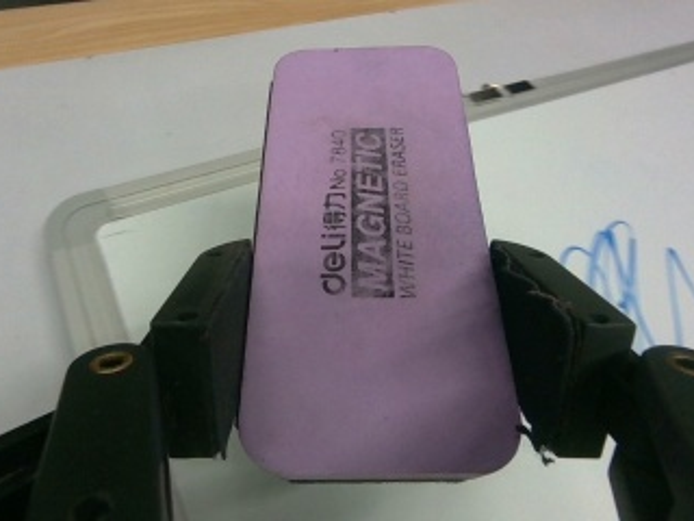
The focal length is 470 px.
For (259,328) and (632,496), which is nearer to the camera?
(632,496)

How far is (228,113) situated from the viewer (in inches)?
9.46

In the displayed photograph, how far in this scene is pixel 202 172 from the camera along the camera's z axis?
0.20 meters

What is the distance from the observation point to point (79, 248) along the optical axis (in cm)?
17.1

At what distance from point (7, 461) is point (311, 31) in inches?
11.52

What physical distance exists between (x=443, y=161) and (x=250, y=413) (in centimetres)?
6.5

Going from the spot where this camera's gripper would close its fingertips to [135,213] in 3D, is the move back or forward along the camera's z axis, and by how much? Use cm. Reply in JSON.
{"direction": "forward", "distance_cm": 7.1}

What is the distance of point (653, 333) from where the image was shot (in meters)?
0.19

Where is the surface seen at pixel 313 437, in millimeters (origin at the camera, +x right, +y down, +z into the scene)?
(-6, 30, 80)

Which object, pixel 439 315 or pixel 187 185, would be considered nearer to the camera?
pixel 439 315

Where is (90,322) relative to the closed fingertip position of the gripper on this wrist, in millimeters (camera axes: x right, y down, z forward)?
(-92, 14, 43)

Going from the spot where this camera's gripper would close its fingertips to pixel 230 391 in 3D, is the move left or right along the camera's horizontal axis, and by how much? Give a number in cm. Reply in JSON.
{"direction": "left", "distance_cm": 2.4}

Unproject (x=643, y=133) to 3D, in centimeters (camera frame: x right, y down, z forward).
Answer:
(16.6, -7.1, 27.1)

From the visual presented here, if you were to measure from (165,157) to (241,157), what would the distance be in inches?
1.51

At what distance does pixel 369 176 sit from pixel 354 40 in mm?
230

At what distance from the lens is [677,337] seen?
0.641 feet

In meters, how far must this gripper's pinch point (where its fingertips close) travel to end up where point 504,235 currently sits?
0.12

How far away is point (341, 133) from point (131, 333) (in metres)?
0.10

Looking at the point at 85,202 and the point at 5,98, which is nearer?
the point at 85,202

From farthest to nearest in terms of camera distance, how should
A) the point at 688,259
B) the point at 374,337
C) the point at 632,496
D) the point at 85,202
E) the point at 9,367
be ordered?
the point at 688,259, the point at 85,202, the point at 9,367, the point at 374,337, the point at 632,496

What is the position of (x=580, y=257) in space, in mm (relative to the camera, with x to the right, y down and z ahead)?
(102, -1, 211)

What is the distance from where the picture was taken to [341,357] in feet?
0.28

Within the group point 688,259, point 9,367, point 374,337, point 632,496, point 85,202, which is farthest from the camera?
point 688,259

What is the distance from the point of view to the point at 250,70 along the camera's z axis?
26.3cm

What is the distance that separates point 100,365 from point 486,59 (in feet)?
1.00

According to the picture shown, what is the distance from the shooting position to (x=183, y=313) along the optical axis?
0.234ft

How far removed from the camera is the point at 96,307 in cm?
16.0
